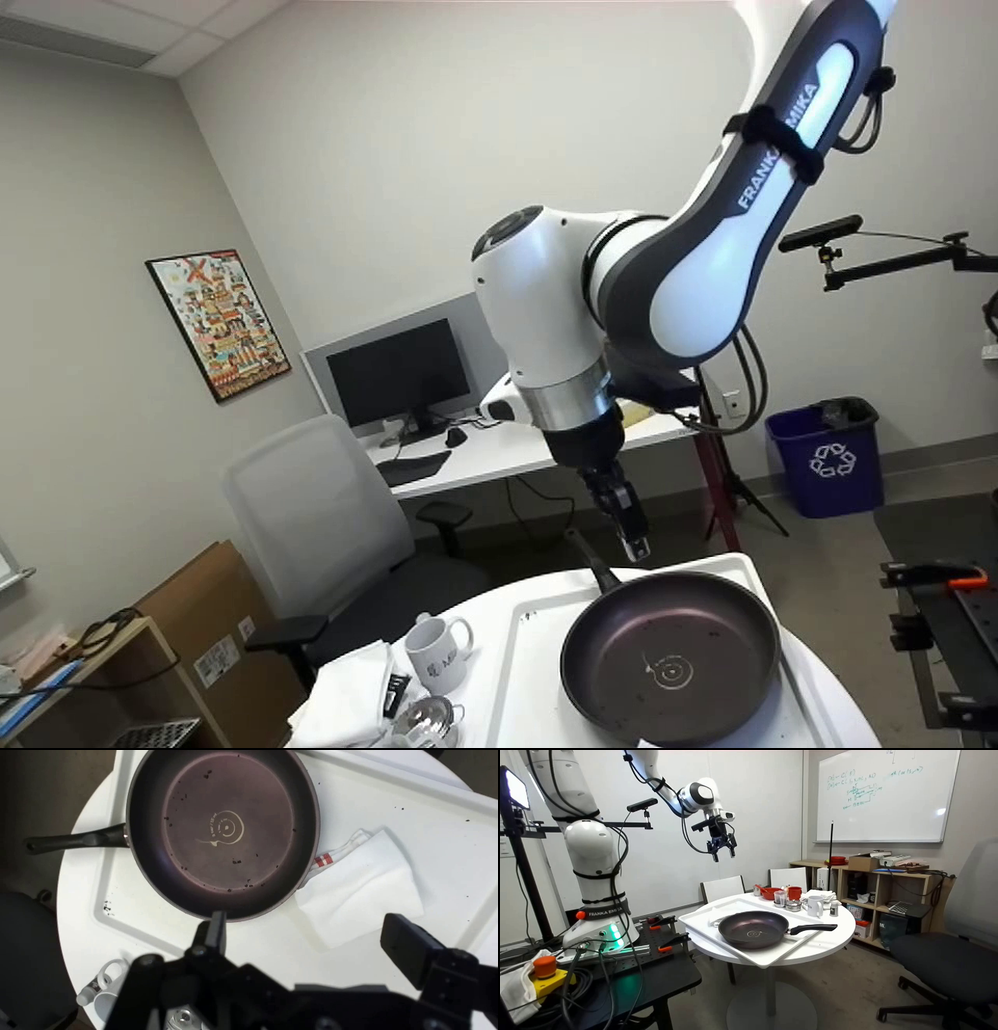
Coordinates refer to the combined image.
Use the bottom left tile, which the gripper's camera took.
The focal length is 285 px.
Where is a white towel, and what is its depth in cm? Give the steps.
Location: (361, 890)
Edge pixels: (315, 931), (410, 866)
Apparent span = sqrt((410 - 315)^2 + (931 - 866)^2) = 115 px
Actual span: about 18.4 cm
Depth = focal length * actual span / apparent span = 285 * 18.4 / 115 = 45.6 cm
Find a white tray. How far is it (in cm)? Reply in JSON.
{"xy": [439, 843], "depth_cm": 43.1}
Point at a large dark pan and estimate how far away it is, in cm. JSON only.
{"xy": [233, 793], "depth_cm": 48.1}
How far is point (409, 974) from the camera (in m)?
0.136
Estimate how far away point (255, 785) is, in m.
0.468
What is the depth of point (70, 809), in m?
1.409
